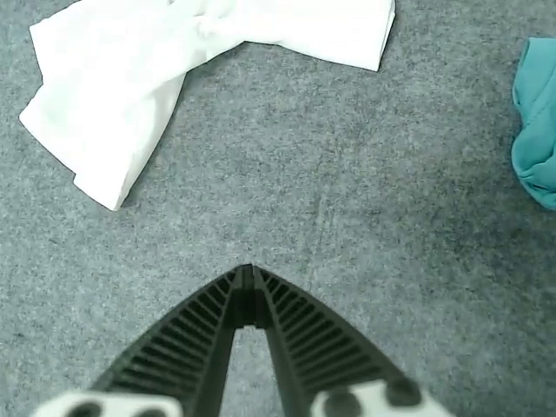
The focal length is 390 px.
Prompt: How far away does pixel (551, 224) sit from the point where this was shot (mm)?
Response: The camera is 261 mm from pixel (551, 224).

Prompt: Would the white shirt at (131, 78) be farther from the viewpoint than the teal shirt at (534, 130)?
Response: yes

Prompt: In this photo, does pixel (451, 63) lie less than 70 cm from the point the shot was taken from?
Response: yes

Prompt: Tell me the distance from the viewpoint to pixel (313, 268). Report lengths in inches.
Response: Depth: 11.3 in.

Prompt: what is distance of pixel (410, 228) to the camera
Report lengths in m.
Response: About 0.278 m.

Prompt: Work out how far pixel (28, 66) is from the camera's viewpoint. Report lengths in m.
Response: I'd say 0.374 m.

